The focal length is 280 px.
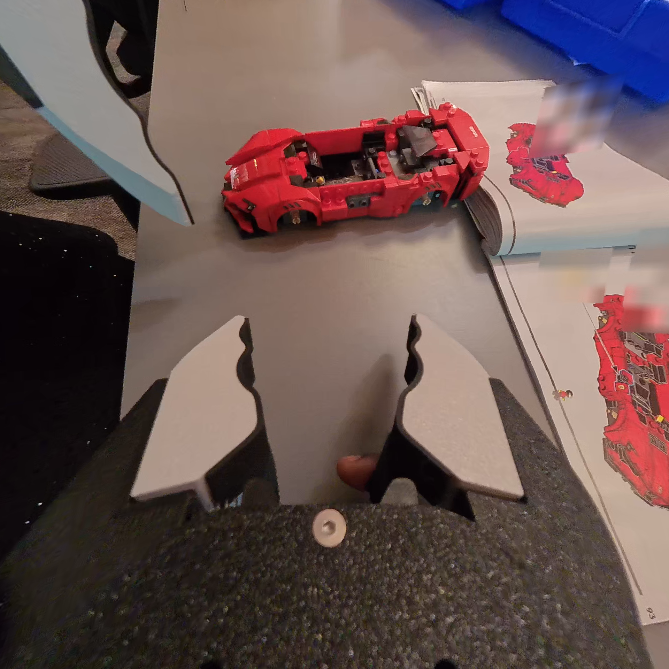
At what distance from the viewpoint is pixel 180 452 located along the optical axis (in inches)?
2.62

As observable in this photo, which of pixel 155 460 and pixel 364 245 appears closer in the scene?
pixel 155 460

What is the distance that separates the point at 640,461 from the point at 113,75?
1444 millimetres

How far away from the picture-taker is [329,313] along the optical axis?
0.547 feet

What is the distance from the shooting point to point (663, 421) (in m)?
0.147

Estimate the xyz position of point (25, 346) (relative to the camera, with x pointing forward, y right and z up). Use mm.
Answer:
(152, -167, -7)

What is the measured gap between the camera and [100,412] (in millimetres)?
142

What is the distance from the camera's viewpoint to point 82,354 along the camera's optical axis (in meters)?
0.154

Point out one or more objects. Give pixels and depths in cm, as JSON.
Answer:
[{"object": "open instruction page", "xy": [593, 416], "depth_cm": 14.7}]

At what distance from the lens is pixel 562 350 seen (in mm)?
160

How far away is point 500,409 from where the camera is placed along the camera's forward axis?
7.9 cm

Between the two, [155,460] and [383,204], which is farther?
[383,204]

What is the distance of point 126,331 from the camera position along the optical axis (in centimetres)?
16.2

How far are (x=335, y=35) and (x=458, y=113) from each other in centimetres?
19.7

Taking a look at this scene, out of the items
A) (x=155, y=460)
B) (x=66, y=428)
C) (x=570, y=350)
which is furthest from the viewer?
(x=570, y=350)

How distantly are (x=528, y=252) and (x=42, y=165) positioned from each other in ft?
1.431

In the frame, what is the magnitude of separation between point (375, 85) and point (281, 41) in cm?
11.3

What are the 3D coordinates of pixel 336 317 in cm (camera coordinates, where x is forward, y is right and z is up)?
(16.6, 0.1, 1.0)
